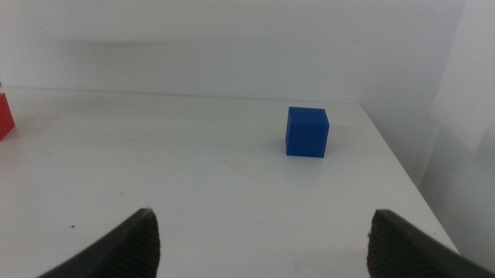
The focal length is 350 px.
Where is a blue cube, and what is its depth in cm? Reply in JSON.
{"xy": [307, 132], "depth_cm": 45.0}
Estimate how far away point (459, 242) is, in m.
0.546
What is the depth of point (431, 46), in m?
0.594
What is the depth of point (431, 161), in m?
0.641
